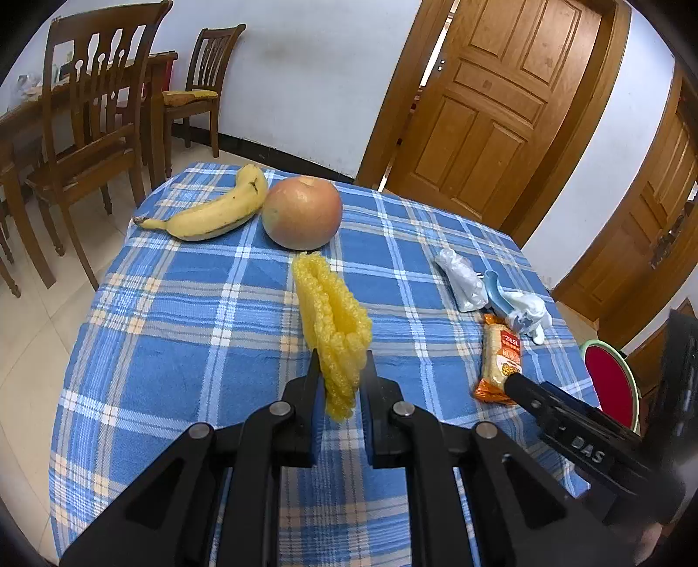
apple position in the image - x=302, y=213
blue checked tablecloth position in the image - x=196, y=331
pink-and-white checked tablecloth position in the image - Not in this picture
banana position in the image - x=213, y=211
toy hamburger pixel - No toy hamburger in view
